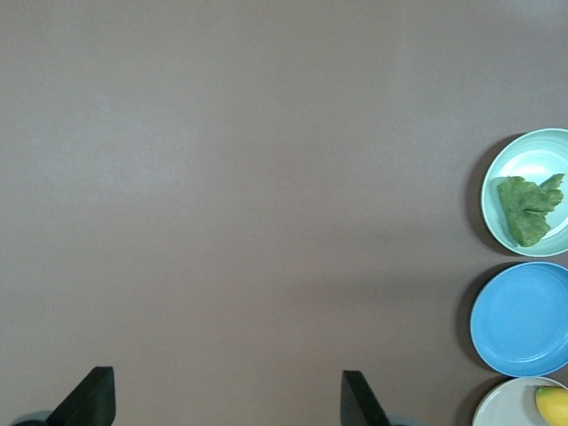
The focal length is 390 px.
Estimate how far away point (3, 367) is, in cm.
65.9
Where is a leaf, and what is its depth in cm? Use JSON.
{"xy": [526, 201], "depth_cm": 59.3}
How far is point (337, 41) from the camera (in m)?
0.59
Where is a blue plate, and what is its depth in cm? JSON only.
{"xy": [520, 309], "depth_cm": 62.5}
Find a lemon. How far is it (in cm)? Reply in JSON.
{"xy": [551, 398], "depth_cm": 60.7}
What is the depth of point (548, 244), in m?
0.61
